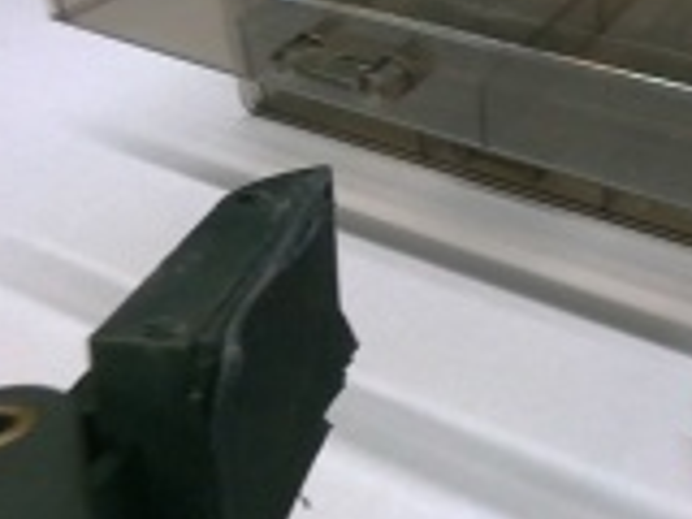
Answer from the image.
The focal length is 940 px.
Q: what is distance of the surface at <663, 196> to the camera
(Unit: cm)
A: 19.4 cm
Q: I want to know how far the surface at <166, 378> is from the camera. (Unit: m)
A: 0.069 m
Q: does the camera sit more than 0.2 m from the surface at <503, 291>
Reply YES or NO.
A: YES
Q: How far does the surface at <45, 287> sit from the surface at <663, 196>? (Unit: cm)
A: 19.2 cm
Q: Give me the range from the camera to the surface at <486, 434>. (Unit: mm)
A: 238 mm
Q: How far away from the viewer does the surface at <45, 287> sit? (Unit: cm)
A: 30.6 cm
